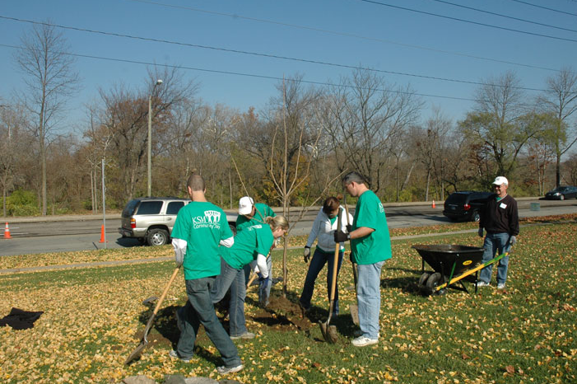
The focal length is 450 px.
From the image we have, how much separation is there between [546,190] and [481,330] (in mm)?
64135

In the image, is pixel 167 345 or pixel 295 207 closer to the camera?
pixel 167 345

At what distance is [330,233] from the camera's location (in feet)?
21.4

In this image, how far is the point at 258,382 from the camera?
4593 mm

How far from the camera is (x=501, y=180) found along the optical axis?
310 inches

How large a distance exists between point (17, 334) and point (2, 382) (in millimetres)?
1738

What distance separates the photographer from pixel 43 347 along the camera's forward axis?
5810mm

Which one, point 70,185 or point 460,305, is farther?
point 70,185

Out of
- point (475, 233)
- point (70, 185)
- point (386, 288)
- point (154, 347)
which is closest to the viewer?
point (154, 347)

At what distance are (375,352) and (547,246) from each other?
10.3 m

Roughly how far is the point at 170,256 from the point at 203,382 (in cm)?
1041

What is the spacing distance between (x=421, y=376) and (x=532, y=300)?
3.65 meters

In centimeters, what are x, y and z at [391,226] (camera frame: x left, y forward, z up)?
(-546, 2352, -181)

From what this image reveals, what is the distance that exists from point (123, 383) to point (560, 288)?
280 inches

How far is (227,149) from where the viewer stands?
1571 inches

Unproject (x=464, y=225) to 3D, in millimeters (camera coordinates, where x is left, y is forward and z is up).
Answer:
(-8565, 21450, -1621)

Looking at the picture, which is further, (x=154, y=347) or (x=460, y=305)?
(x=460, y=305)

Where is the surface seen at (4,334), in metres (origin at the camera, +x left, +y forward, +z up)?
(3.98, 6.38, -1.99)

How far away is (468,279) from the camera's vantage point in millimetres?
7755

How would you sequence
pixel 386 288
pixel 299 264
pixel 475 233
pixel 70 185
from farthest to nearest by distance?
pixel 70 185, pixel 475 233, pixel 299 264, pixel 386 288

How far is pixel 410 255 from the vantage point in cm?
1249

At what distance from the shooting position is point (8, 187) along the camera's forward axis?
3360cm

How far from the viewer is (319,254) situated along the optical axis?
6650 millimetres
